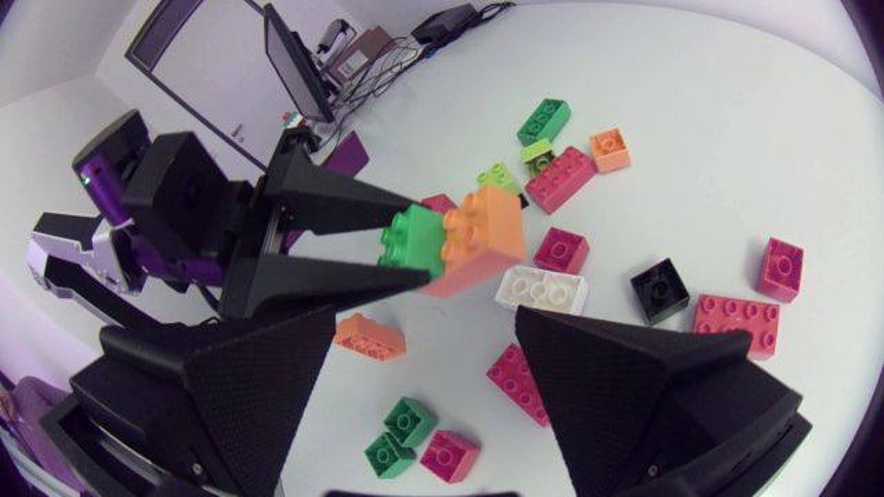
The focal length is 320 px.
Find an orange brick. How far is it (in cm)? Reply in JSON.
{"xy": [484, 249], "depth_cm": 11.6}
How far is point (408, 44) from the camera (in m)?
1.012
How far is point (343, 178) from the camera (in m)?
0.150
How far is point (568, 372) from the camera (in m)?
0.073
